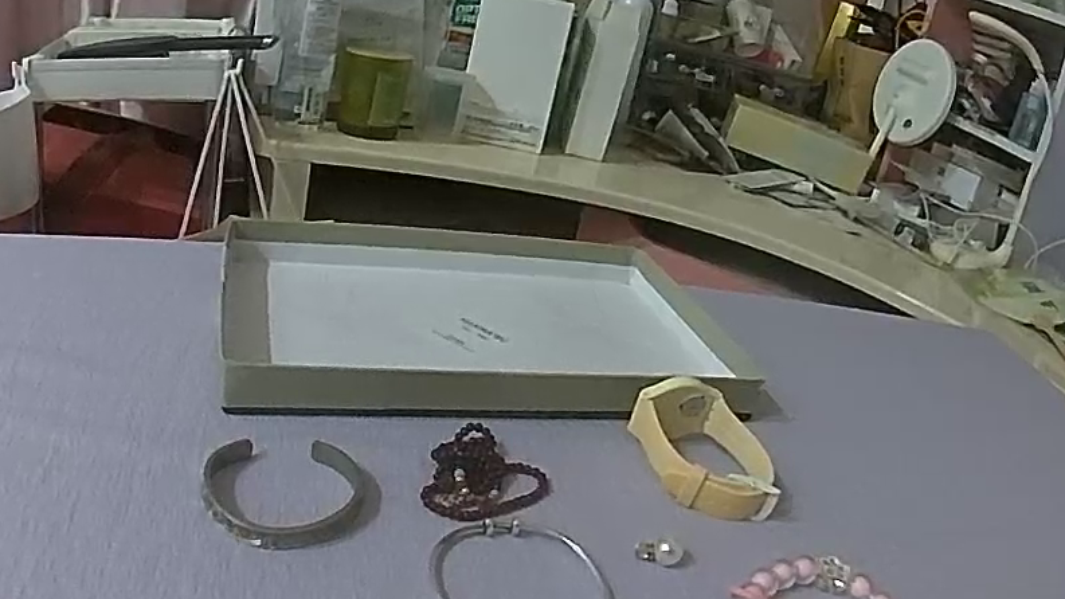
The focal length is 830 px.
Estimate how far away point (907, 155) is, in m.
1.09
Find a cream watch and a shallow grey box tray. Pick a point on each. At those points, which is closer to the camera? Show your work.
Cream watch: pixel (674, 411), depth ≈ 41.4 cm
Shallow grey box tray: pixel (339, 321), depth ≈ 47.4 cm
Comparison: 41.4 < 47.4
Closer to the camera: cream watch
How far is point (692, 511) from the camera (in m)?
0.38
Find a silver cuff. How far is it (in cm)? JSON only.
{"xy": [494, 527], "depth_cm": 34.3}
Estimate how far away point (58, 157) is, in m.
0.76
